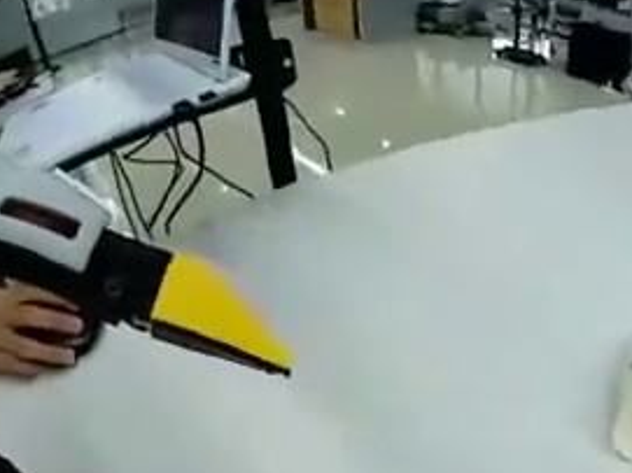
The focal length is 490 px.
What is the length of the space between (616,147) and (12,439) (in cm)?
86.8

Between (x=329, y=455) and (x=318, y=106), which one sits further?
(x=318, y=106)

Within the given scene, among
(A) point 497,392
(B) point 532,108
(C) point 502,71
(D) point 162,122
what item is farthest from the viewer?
(C) point 502,71

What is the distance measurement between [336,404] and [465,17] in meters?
5.131

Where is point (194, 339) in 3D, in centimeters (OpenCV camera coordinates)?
(-3.6, 3.0, 14.0)

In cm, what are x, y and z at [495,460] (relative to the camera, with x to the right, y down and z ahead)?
(11.5, 13.4, 27.0)

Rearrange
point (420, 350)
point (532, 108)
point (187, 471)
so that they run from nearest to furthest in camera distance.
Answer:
point (187, 471) < point (420, 350) < point (532, 108)

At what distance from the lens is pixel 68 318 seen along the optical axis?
1.259ft

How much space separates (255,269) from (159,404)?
0.164 metres

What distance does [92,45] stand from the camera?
529.1 cm

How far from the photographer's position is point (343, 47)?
14.542ft

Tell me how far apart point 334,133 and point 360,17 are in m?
2.252

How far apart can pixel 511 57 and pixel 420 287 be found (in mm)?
4171

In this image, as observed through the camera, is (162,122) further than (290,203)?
No

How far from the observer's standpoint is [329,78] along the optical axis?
3.544 metres

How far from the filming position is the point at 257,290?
0.428 meters

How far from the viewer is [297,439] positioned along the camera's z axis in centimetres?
29.5

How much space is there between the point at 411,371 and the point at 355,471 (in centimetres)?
9.1

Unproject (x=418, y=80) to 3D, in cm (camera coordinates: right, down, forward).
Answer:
(71.9, -115.9, 338.5)

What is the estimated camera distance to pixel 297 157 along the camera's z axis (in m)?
2.465

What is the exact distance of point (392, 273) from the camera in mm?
431

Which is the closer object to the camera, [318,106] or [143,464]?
[143,464]

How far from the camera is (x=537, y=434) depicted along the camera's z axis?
28.2 centimetres
